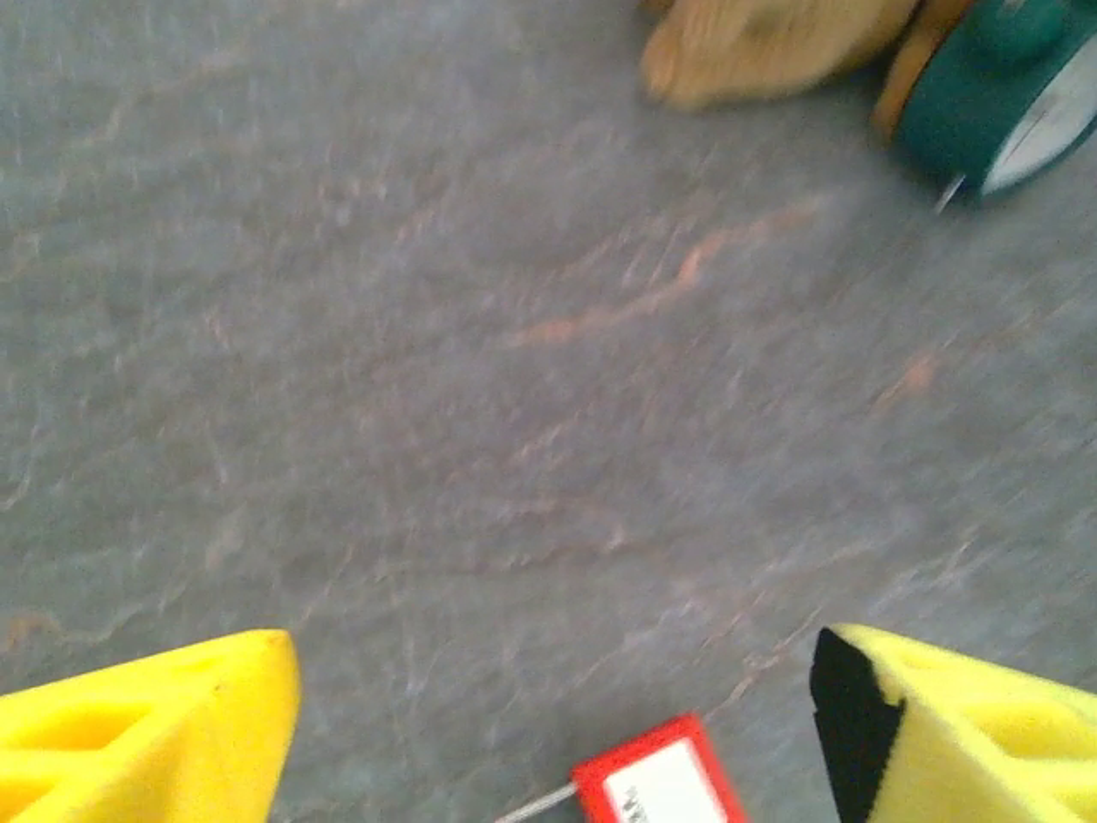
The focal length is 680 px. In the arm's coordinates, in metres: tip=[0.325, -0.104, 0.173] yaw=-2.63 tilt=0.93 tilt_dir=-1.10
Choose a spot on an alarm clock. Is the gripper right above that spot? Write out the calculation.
Alarm clock: pixel (988, 98)
Spot straight below the gripper: (532, 721)
Offset right in the picture ≈ 0.199 m
Offset up in the picture ≈ 0.248 m
Picture right, in the arm's axes = (cos(yaw), sin(yaw)) = (cos(-2.63), sin(-2.63)) = (-0.872, -0.490)
Picture up, in the arm's axes = (-sin(yaw), cos(yaw)) = (0.490, -0.872)
Move = offset right · picture right + offset up · picture up = 0.199 · (-0.872, -0.490) + 0.248 · (0.490, -0.872) = (-0.052, -0.314) m
Target = tip + move = (0.325, -0.104) + (-0.052, -0.314) = (0.273, -0.418) m
Length of the move = √((-0.052)² + (-0.314)²) = 0.318 m
Lined up (within 0.02 m)? 0.318 ≥ 0.02, so no
